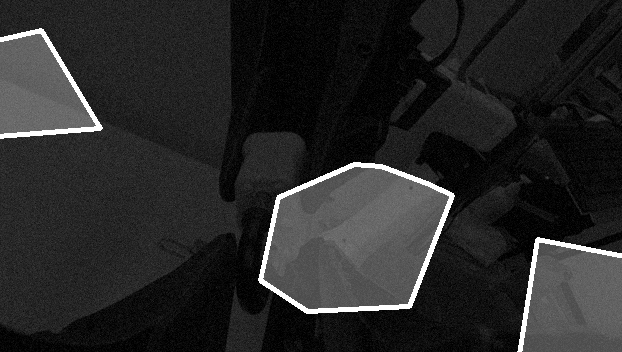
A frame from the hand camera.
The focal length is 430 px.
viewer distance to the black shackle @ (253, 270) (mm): 135
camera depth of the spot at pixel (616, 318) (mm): 2279
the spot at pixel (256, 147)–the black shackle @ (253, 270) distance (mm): 61
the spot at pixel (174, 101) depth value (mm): 858
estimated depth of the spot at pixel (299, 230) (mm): 173
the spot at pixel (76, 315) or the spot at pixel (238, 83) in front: spot at pixel (238, 83)
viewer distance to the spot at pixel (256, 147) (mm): 179
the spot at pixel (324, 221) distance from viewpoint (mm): 911
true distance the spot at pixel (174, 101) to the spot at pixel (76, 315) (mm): 458
